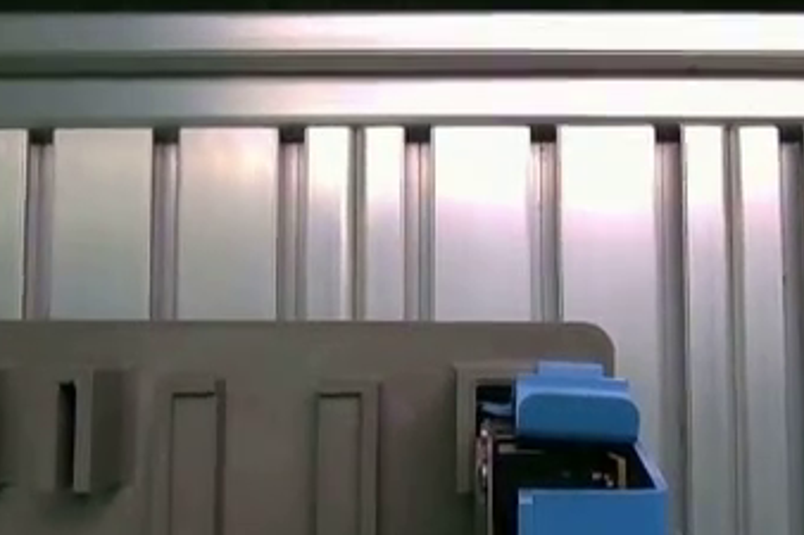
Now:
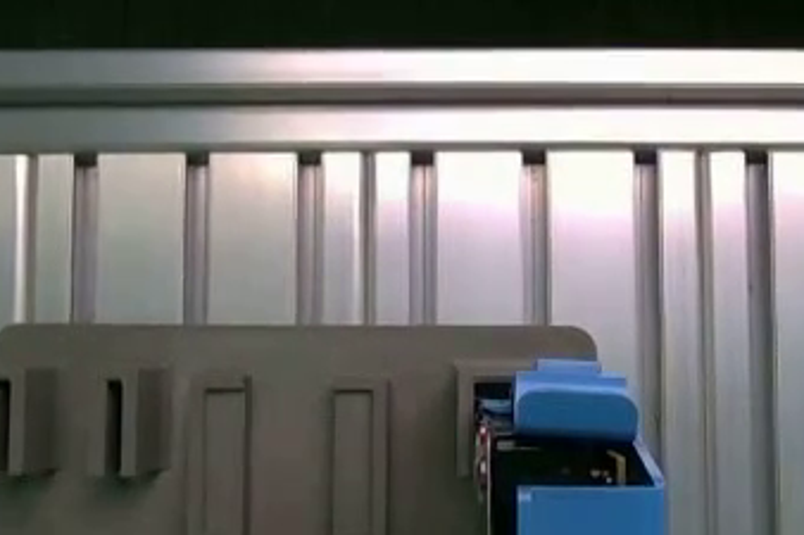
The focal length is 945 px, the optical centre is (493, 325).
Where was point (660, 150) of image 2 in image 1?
[683, 126]
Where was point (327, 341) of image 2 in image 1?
[310, 339]
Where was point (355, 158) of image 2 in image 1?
[343, 134]
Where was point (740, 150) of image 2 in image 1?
[774, 126]
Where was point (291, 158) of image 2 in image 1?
[271, 134]
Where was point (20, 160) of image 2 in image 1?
out of view
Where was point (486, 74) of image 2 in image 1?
[489, 40]
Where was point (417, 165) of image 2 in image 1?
[412, 142]
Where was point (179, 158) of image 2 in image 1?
[146, 135]
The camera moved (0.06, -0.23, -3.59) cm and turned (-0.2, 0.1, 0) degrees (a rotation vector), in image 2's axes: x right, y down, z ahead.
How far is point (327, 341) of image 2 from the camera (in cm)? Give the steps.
In image 1: (310, 339)
Lens distortion: small
Without the rotation = (310, 339) rotated by (0.2, -0.1, 0) degrees = (308, 336)
Disparity in x = 308 - 327 = -19 px
Pixels from centre = 308 - 493 = -185 px
Depth = (focal length · move right - pixels from centre · move ahead) / disparity = (945 · 0.06 - (-185) · (-3.59)) / (-19) = (56.7 - 664.15) / (-19) = -607.45 / (-19) = 32.0 cm
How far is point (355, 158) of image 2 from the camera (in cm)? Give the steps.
In image 1: (343, 134)
Lens distortion: small
Without the rotation = (343, 134) rotated by (0.2, -0.1, 0) degrees = (341, 131)
Disparity in y = 131 - 158 = -27 px
Pixels from centre = 131 - 325 = -194 px
Depth = (focal length · move down - pixels from centre · move ahead) / disparity = (945 · (-0.23) - (-194) · (-3.59)) / (-27) = (-217.35 - 696.46) / (-27) = -913.81 / (-27) = 33.8 cm
